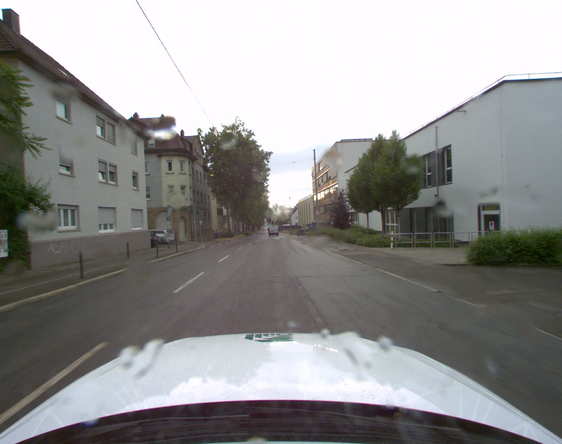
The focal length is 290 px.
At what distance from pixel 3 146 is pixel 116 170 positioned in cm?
903

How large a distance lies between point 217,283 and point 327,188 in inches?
2192

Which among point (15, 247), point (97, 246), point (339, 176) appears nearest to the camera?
point (15, 247)

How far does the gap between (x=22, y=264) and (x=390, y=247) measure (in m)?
18.2

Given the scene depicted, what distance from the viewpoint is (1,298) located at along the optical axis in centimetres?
633

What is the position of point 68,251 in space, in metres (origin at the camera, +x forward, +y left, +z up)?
(14.38, 10.88, -1.49)

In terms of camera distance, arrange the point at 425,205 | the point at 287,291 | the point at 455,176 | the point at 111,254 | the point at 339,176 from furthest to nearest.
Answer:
the point at 339,176 > the point at 425,205 > the point at 455,176 > the point at 111,254 > the point at 287,291

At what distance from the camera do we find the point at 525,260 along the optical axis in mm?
9488

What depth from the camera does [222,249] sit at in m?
19.7

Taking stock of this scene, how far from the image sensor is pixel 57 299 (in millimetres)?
6487

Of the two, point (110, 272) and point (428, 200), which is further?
point (428, 200)

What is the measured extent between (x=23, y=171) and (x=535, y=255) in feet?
63.6

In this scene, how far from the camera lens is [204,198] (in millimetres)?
49515

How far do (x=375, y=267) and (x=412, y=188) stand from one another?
10.5 meters

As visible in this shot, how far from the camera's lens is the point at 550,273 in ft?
24.9

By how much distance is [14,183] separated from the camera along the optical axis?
36.2 ft

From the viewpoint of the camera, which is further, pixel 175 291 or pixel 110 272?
pixel 110 272

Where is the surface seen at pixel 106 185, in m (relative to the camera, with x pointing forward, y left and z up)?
(18.46, 11.40, 2.35)

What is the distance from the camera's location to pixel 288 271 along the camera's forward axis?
9569mm

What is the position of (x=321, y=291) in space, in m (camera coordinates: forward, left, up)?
(6.59, -0.90, -1.54)

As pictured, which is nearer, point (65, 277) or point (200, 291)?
point (200, 291)

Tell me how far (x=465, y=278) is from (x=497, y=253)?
9.47 ft

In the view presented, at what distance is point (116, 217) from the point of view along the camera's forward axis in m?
19.6
